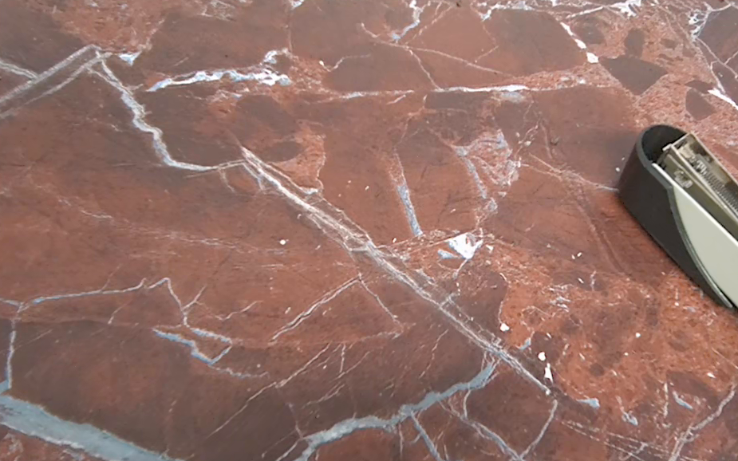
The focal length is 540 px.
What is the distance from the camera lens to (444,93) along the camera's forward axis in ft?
0.773

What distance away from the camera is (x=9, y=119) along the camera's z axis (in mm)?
222

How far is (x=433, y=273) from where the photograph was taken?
7.58 inches

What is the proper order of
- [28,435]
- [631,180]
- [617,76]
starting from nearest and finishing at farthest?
[28,435], [631,180], [617,76]

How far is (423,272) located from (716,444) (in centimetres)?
11.2

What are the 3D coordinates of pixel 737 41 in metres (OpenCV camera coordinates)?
(0.193, -0.092, 0.261)

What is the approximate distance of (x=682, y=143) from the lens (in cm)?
19.0

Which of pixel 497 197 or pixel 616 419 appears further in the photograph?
pixel 497 197

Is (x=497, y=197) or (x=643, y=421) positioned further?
(x=497, y=197)

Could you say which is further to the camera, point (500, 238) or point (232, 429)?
point (500, 238)

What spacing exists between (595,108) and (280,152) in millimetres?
140

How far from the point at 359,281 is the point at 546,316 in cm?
6.8

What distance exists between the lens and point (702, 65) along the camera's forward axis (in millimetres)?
251

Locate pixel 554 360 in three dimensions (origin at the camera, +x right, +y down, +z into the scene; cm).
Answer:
(6.5, 4.2, 17.7)

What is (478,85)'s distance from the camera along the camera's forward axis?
0.239m

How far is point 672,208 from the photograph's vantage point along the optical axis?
184 millimetres

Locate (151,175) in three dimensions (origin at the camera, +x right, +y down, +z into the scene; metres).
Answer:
(-0.078, -0.019, 0.211)

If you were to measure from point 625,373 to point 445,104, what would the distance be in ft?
0.412

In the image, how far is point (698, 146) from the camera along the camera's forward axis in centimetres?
18.7

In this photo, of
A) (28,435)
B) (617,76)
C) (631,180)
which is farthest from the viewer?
(617,76)

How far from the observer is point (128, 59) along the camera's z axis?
0.240 meters

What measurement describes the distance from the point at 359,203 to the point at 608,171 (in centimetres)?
10.5

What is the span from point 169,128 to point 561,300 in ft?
0.531
